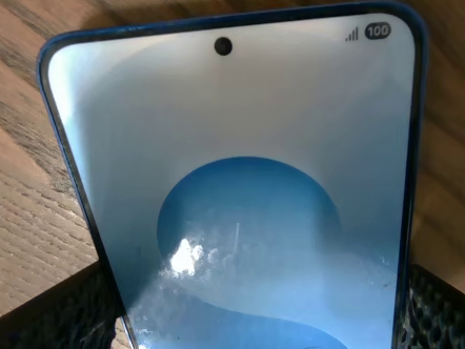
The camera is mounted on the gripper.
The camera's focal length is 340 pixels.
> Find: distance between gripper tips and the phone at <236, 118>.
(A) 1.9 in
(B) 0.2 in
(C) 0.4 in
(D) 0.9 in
(A)
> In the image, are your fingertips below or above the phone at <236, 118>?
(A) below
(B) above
(A)
